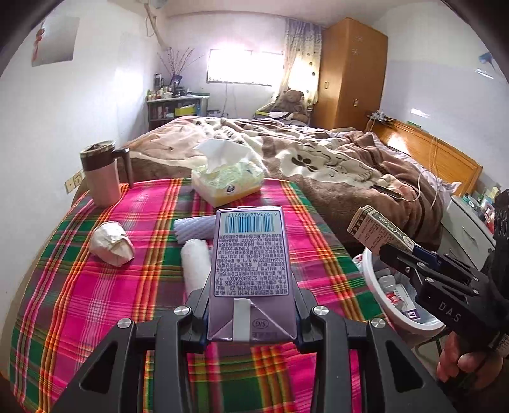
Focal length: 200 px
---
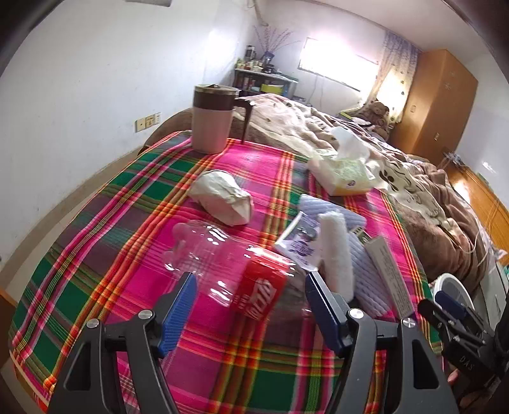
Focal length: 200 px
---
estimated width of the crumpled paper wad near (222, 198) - 0.051 m
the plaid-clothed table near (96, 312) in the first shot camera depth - 0.172 m
